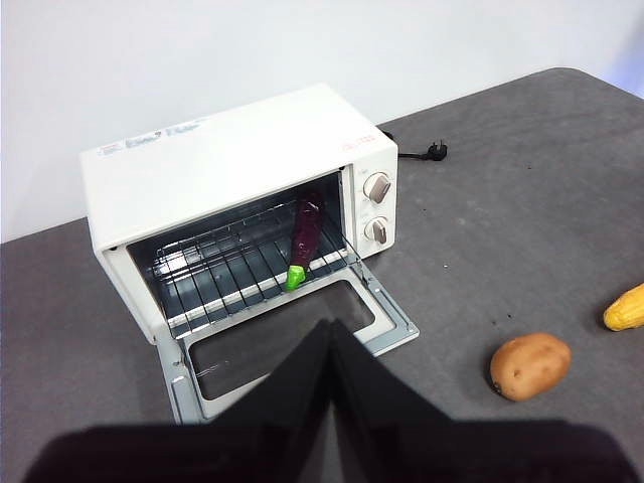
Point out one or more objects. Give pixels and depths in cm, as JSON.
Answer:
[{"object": "eggplant", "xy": [304, 233], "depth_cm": 58.7}, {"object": "oven", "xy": [222, 150], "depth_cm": 56.8}, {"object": "potato", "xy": [529, 365], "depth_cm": 49.4}]

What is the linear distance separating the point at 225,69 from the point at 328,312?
0.452m

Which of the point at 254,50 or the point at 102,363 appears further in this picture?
the point at 254,50

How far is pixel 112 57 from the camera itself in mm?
695

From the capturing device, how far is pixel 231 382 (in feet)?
1.860

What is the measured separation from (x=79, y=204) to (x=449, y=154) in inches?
26.96

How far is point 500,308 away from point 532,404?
0.134 metres

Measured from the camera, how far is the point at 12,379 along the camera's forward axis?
59.5 cm

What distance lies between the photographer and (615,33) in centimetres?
112.6

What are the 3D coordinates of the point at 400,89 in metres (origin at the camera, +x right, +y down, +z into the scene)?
(0.148, -0.321, 0.957)

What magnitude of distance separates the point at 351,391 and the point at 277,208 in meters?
0.657

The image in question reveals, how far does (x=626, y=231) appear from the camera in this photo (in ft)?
2.287

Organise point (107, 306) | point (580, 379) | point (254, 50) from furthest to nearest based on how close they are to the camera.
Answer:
1. point (254, 50)
2. point (107, 306)
3. point (580, 379)

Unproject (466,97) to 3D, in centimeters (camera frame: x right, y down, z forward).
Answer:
(30.8, -32.8, 103.5)

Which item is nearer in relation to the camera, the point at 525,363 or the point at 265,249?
the point at 525,363

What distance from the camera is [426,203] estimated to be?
78.0 centimetres

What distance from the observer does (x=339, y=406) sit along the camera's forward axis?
0.343 feet

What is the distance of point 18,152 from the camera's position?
72.1 centimetres
